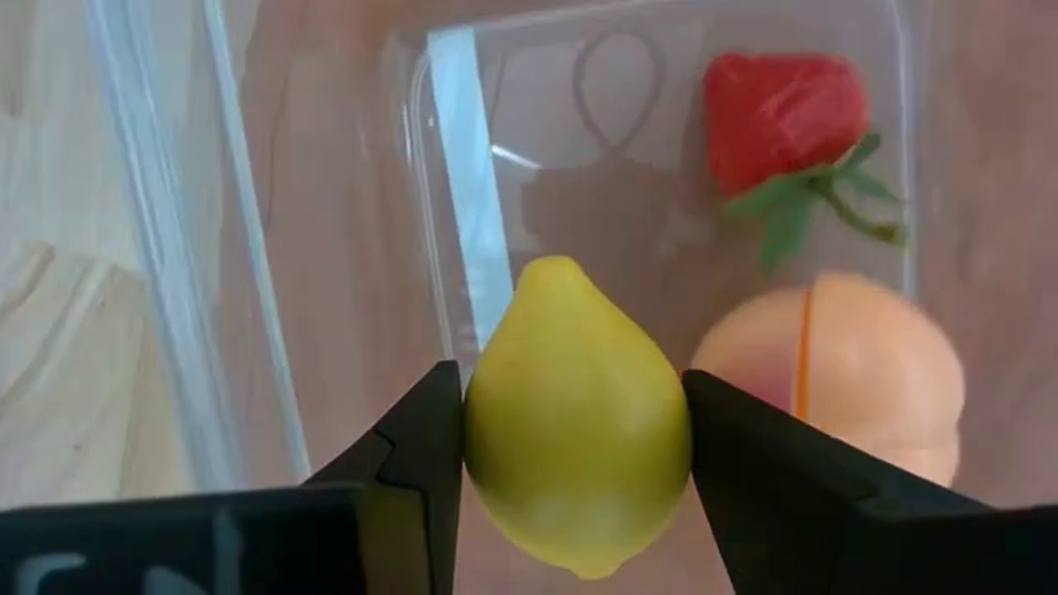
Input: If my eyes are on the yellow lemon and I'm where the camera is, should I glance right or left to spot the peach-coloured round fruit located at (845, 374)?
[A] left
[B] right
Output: [B]
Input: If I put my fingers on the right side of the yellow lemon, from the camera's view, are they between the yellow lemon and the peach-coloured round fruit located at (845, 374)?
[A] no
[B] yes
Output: [B]
